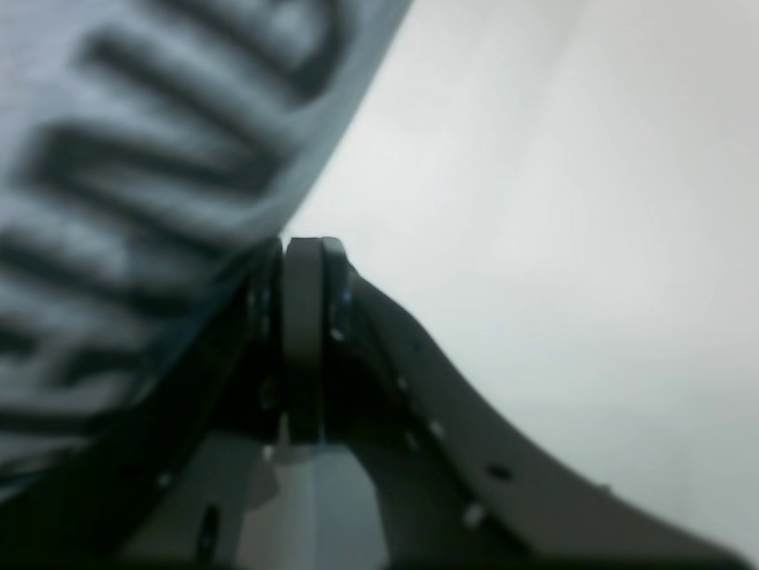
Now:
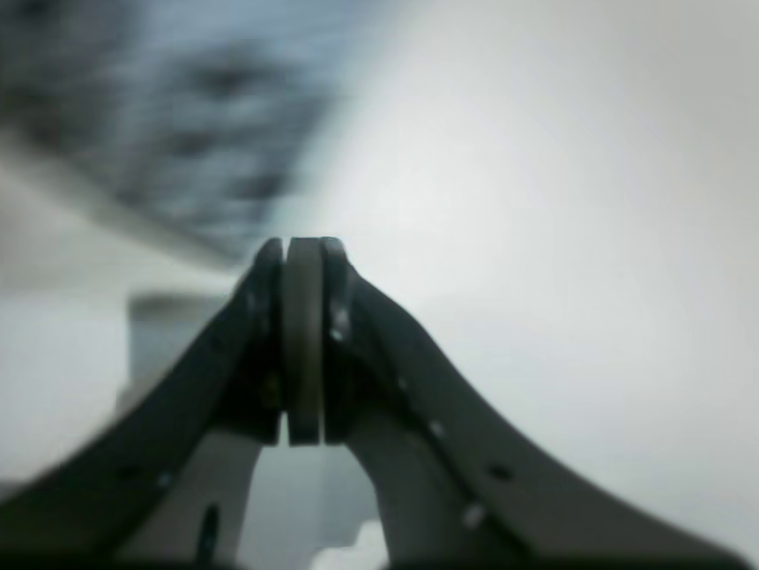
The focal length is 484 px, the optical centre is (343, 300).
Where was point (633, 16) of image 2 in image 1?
out of view
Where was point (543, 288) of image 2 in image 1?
[414, 262]
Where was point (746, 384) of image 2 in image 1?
[702, 331]
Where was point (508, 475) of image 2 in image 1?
on the gripper
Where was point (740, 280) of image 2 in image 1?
[669, 203]
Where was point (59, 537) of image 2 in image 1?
on the gripper
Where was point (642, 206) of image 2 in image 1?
[519, 136]
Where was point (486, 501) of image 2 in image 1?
on the gripper
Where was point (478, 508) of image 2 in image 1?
on the gripper
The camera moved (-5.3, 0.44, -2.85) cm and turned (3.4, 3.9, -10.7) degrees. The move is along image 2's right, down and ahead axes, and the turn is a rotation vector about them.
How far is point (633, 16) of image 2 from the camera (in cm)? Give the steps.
Match in image 1: out of view, so can't triangulate
Depth by eye ≈ 14.0 cm
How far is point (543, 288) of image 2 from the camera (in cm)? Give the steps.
Match in image 1: (414, 262)
Lens distortion: small
Without the rotation = (414, 262) rotated by (-3.4, -3.9, 10.7) degrees = (384, 301)
Shift in x = 384 - 543 = -159 px
Pixels from centre = 384 - 343 = 41 px
Depth = (focal length * move right - pixels from centre * move ahead) / shift = (484 * (-5.3) - 41 * (-2.85)) / (-159) = (-2565.2 - (-116.85)) / (-159) = -2448.35 / (-159) = 15.4 cm
